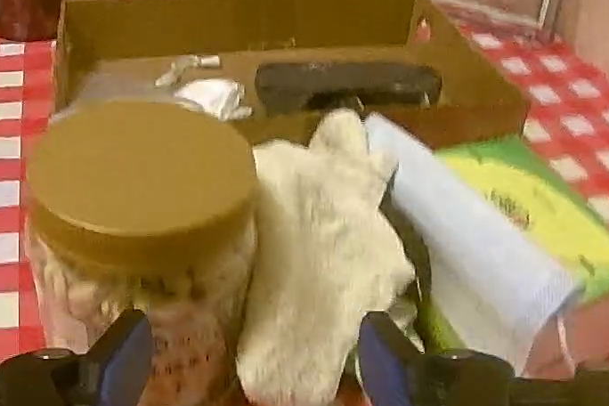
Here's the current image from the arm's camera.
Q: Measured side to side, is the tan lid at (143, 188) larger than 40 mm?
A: Yes
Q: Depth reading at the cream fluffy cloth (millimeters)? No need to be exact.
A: Around 324 mm
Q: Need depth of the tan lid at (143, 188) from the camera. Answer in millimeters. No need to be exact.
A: Around 246 mm
